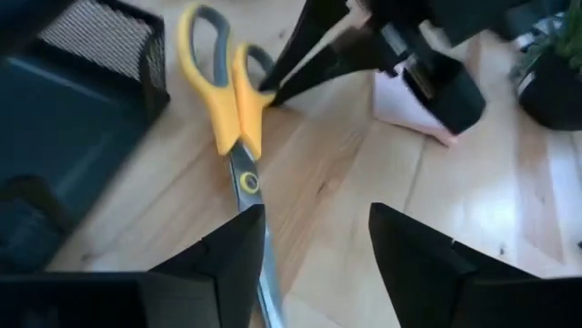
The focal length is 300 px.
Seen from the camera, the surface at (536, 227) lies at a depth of 0.23m.
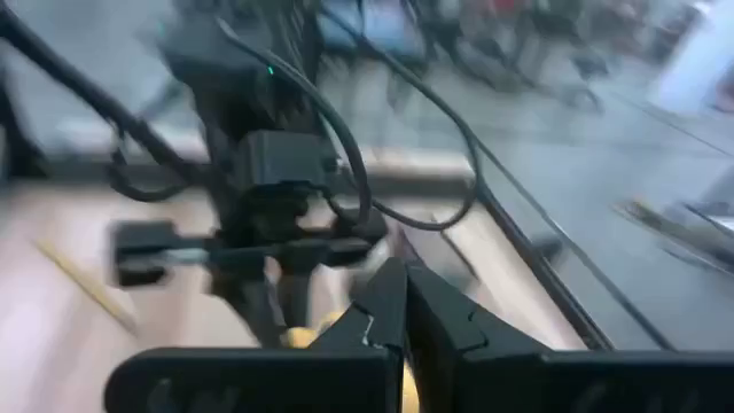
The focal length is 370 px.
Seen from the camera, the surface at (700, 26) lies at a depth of 3.83m.
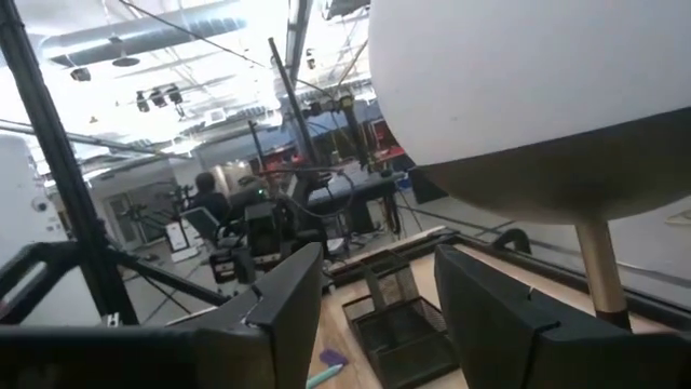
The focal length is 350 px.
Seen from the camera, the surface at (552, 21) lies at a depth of 0.12m.
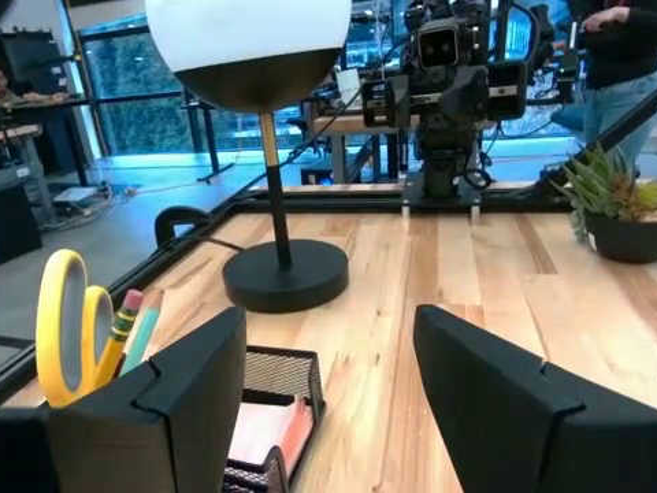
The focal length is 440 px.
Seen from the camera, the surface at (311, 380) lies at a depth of 0.32m.
